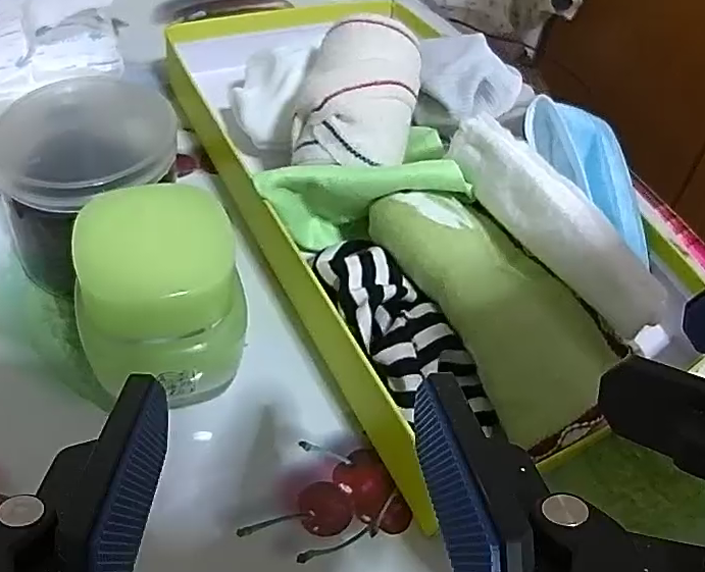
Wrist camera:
Of the spot at (172, 10) and the spot at (241, 340), is the latter farther from the camera? Return a boolean.

false

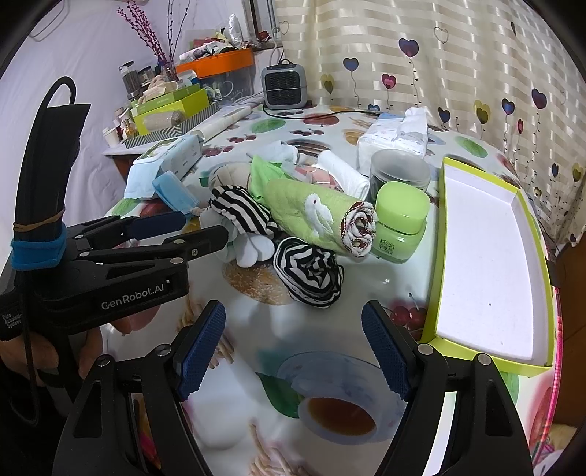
Of the spot at (368, 182) and the spot at (389, 329), is the latter farther from the camera? Return a boolean.

false

